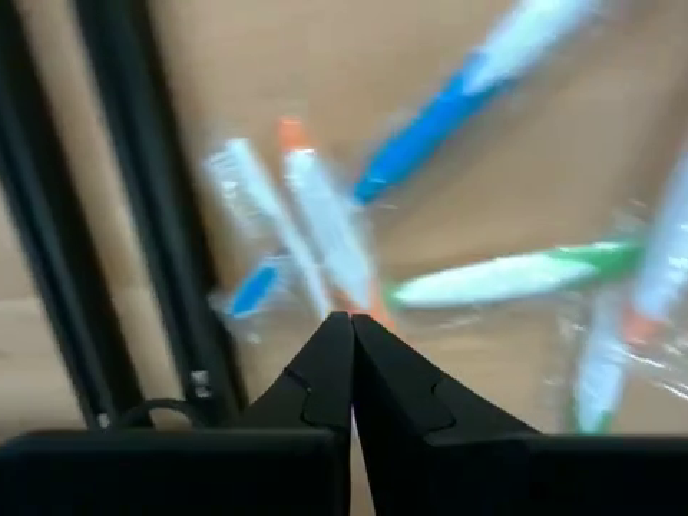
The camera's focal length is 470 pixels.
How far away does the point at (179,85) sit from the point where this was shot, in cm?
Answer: Maybe 16.7 centimetres.
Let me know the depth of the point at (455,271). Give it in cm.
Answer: 16.9 centimetres or so.
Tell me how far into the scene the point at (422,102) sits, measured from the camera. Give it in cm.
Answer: The point at (422,102) sits about 15.7 centimetres away.
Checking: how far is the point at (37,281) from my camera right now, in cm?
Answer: The camera is 18.4 centimetres from the point at (37,281).
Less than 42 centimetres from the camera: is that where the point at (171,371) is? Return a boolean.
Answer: true
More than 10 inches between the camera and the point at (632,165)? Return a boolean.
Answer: false
